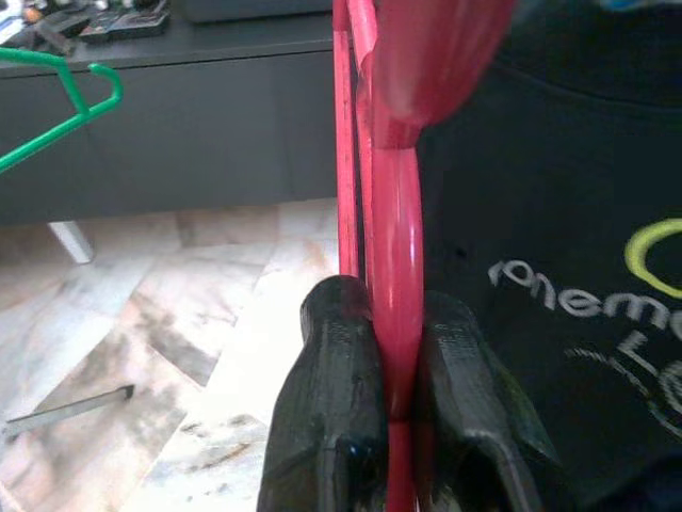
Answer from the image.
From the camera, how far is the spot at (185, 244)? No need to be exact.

119 centimetres

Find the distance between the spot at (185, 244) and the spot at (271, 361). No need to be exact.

46 centimetres

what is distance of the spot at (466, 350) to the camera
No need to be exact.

7 centimetres

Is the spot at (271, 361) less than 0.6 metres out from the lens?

No

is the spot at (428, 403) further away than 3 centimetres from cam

Yes

